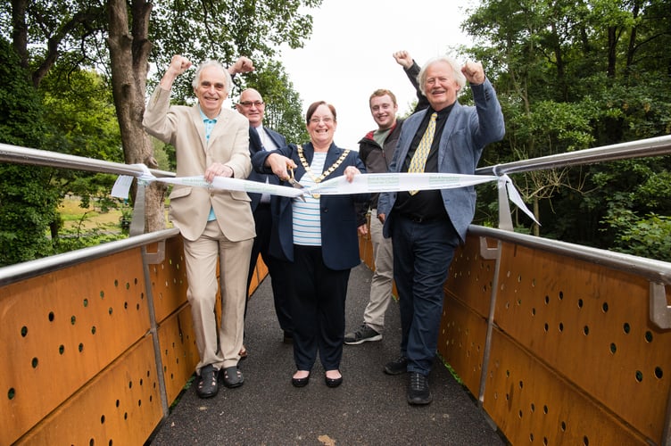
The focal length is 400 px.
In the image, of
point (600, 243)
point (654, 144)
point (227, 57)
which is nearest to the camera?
point (654, 144)

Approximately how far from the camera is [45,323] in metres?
1.50

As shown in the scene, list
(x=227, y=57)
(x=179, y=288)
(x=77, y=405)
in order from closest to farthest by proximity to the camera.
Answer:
(x=77, y=405) → (x=179, y=288) → (x=227, y=57)

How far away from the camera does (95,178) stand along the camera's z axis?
1564 centimetres

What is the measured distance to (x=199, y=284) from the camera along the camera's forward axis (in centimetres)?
276

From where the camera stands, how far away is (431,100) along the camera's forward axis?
2.91 metres

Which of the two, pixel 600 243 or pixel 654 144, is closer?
pixel 654 144

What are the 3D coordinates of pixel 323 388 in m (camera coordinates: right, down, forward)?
(-0.09, 1.22, 2.95)

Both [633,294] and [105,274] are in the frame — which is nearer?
[633,294]

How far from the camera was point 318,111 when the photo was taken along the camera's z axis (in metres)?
2.84

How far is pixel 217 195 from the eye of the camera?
9.24 ft

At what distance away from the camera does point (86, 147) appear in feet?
54.4

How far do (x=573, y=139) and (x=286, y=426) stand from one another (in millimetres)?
19001

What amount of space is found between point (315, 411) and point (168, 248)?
148cm

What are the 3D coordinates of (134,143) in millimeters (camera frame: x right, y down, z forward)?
(-4720, -1873, 9398)

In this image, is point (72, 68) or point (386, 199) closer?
point (386, 199)

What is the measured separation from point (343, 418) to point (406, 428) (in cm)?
40

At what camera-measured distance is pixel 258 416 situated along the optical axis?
2.57 meters

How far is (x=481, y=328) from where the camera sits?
8.78 feet

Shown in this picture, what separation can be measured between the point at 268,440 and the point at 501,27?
77.6 ft

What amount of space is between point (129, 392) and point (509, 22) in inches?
951

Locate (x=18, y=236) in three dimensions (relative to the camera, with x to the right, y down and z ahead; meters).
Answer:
(-7.56, 0.33, 9.55)

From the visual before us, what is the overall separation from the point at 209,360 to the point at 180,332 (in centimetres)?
29
